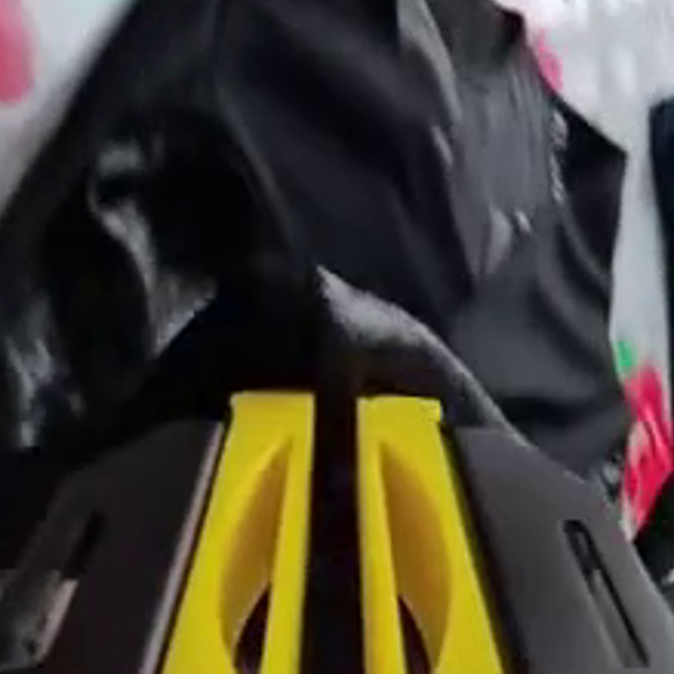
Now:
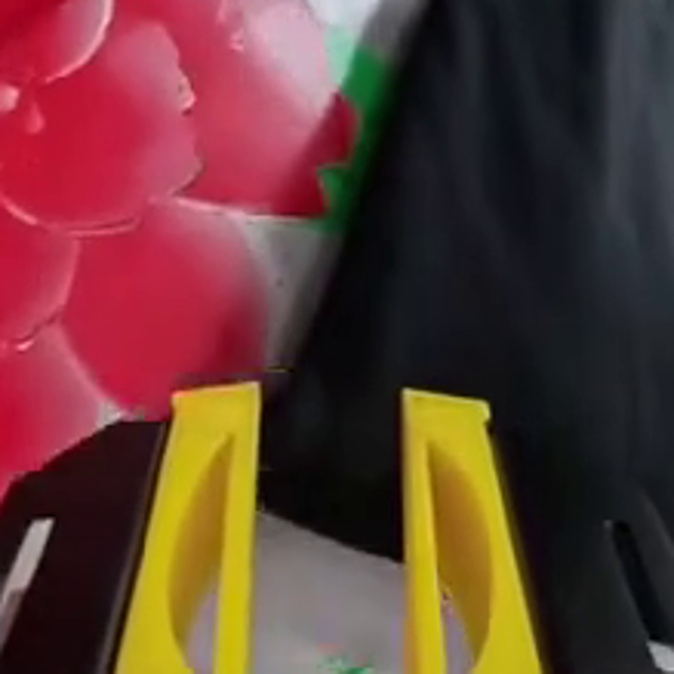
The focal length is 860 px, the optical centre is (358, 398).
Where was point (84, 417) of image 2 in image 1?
out of view
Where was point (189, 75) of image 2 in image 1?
out of view
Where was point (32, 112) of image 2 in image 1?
out of view
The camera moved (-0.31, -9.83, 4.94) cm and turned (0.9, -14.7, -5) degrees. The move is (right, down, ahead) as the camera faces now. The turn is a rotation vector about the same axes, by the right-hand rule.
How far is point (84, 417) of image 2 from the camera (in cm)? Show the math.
In image 1: out of view, so can't triangulate
Depth ≈ 19.6 cm
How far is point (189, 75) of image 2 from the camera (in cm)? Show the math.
In image 1: out of view, so can't triangulate
Depth ≈ 21.5 cm
